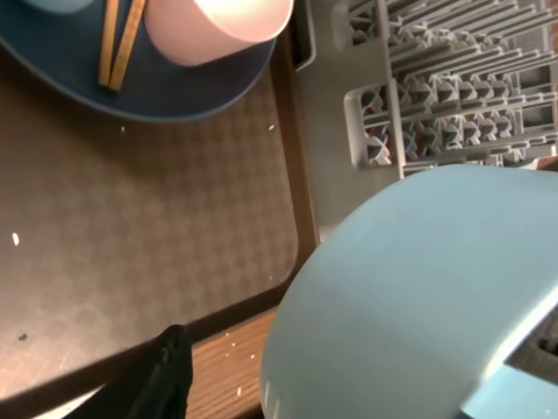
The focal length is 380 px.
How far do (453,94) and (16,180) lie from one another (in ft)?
1.594

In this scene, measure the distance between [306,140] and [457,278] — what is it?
287 mm

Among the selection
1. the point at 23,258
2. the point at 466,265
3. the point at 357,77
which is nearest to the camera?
the point at 466,265

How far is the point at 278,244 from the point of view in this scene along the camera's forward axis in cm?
33.9

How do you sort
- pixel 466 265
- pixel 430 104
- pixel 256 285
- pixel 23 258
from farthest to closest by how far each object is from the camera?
pixel 430 104
pixel 256 285
pixel 23 258
pixel 466 265

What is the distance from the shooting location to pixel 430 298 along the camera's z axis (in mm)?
67

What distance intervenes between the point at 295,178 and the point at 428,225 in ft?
0.882

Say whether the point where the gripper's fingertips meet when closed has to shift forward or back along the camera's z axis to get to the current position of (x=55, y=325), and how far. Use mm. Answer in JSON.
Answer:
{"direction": "forward", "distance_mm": 134}

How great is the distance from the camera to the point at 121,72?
24.0 centimetres

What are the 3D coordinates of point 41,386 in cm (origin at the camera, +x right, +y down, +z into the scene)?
(-14.7, 11.0, 22.4)

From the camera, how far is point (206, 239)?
294mm

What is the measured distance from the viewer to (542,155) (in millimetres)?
611

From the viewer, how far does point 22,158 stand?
21.7 centimetres

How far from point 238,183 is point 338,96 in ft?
0.359

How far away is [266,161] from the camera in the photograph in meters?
0.330

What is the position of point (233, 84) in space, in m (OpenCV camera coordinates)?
(-0.032, -0.088, 0.263)

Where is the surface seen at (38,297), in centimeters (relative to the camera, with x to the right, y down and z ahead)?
(-14.7, 5.4, 22.3)

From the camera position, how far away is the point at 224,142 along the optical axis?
11.98 inches

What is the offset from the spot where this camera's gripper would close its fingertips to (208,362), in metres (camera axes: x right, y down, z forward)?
(-0.051, 0.089, 0.205)

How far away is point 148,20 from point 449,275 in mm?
258

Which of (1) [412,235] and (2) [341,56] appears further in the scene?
(2) [341,56]

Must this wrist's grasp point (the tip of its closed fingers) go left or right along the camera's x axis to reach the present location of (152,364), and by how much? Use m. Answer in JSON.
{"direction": "left", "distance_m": 0.019}

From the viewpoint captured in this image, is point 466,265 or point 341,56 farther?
point 341,56

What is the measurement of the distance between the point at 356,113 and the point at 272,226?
0.388 feet

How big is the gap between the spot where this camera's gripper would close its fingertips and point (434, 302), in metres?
0.047

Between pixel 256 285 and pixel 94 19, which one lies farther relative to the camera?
pixel 256 285

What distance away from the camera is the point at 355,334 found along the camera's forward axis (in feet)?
0.226
